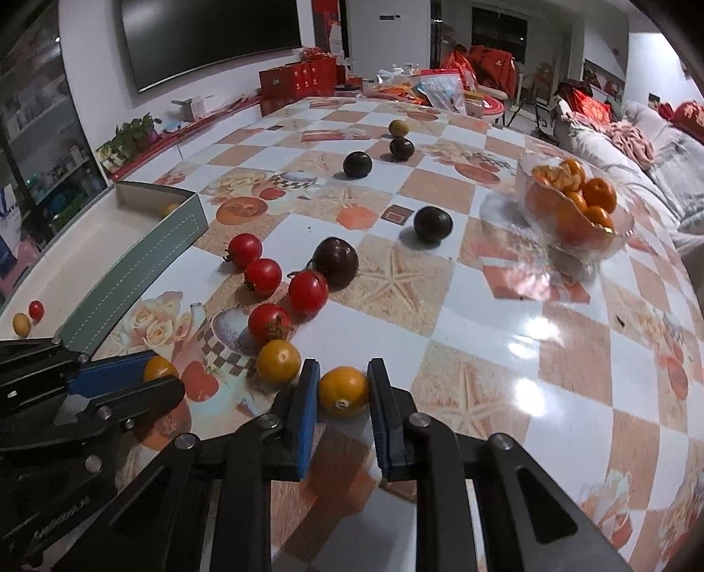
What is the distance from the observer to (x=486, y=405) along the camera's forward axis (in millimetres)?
112

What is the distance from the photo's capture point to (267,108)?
1.89 m

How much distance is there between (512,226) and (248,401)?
22.8 cm

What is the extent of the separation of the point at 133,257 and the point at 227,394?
0.386ft

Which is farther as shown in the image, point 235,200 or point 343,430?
point 235,200

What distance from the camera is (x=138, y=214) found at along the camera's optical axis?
0.24 metres

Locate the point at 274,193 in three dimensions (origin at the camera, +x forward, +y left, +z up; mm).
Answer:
(237, 70, 85)

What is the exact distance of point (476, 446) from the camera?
0.225 ft

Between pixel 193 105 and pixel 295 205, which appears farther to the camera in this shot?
pixel 193 105

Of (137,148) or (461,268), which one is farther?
(137,148)

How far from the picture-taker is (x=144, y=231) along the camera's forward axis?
211mm

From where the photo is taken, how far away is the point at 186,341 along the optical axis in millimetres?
140

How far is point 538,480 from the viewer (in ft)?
0.15

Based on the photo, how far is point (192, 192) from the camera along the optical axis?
18.7 cm

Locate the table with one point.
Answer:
[506,352]

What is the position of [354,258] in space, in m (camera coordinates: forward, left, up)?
(0.154, -0.002, 0.015)

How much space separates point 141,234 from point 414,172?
0.28 meters

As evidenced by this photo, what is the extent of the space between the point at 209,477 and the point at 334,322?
100 millimetres
